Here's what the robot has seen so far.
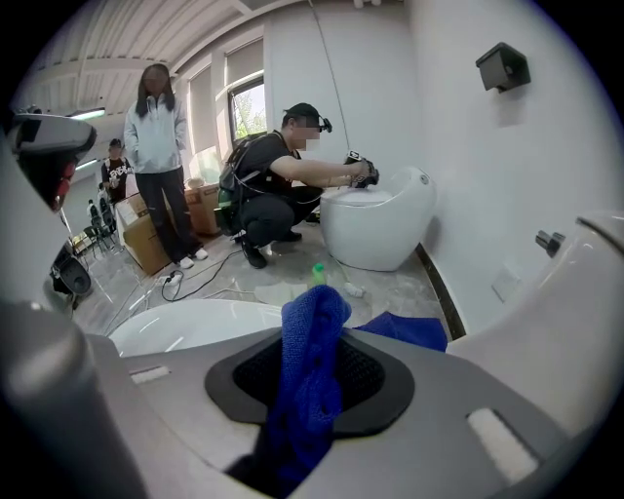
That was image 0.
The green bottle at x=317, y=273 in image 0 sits 63cm from the camera.
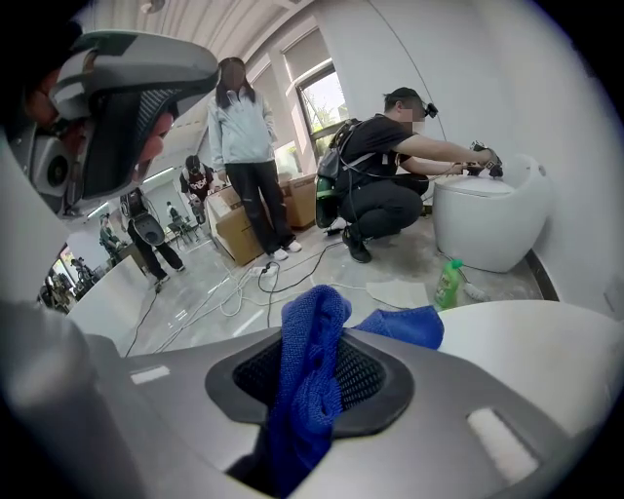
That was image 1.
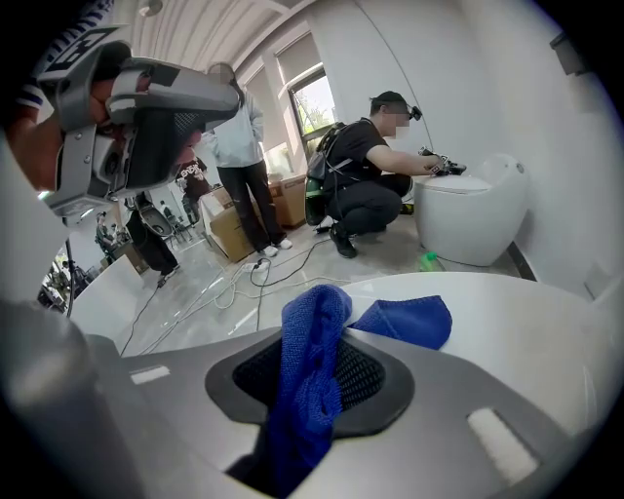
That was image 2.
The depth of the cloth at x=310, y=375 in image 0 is 8cm.
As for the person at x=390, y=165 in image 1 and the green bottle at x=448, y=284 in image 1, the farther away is the person.
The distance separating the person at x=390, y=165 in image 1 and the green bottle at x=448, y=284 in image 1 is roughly 66cm.
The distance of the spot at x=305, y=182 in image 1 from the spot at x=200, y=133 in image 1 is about 428cm.
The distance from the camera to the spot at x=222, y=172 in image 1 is 84cm.
